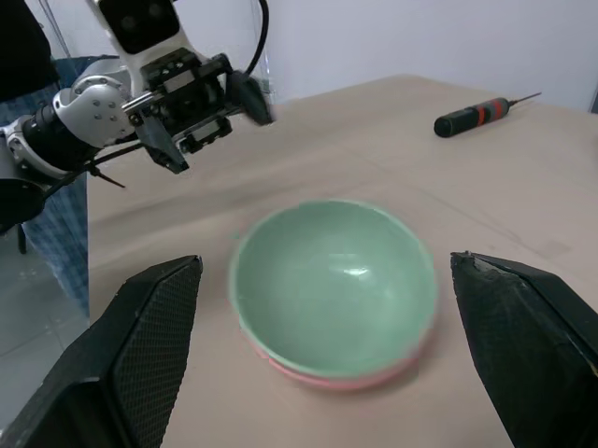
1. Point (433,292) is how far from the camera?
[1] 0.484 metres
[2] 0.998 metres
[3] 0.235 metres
3
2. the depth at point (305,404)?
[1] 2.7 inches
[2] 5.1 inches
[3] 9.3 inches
3
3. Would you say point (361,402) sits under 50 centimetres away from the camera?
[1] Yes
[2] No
1
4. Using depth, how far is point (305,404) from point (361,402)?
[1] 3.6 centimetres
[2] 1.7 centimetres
1
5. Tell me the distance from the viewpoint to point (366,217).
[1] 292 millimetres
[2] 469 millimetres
1
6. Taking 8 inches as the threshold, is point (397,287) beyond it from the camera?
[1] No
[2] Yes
2
